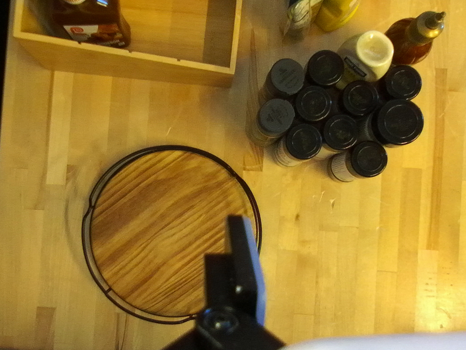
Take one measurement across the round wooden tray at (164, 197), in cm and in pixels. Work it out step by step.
Actual size ≈ 24.4 cm
Opposite edges: (104, 292), (225, 164)
Size in the image = √((225 - 104)² + (292 - 164)²) = 176 px
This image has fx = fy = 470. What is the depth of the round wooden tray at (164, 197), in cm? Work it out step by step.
Distance = focal length × actual size / size in the image = 470 × 24.4 / 176 = 65.2 cm
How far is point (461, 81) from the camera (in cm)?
66.9
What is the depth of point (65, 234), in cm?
67.5
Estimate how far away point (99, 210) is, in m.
0.651
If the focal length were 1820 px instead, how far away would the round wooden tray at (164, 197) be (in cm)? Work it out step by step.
Distance = focal length × actual size / size in the image = 1820 × 24.4 / 176 = 252.3 cm
